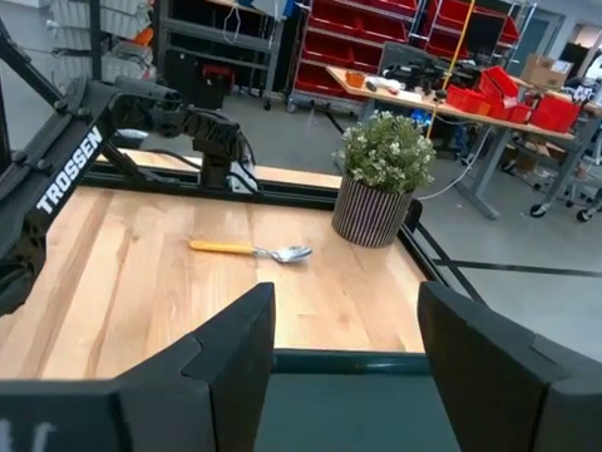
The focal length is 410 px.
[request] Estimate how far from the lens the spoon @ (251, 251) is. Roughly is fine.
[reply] 0.60 metres
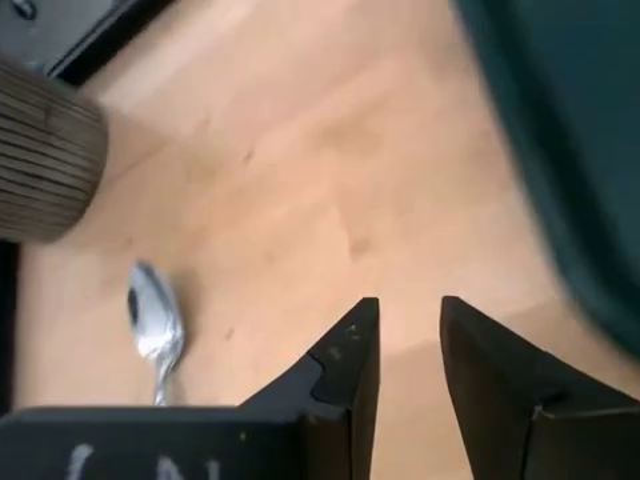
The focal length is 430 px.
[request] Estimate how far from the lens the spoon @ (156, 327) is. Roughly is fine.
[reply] 0.23 metres
